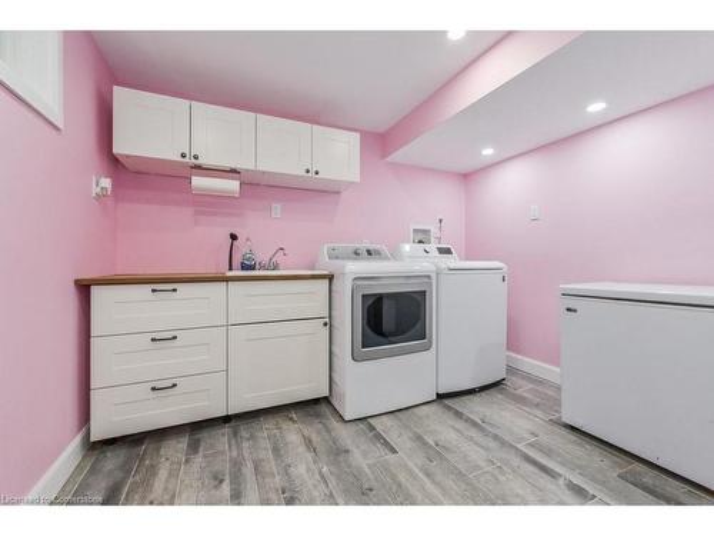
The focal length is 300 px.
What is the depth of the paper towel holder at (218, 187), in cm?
206.6
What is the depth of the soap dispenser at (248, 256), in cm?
230.1
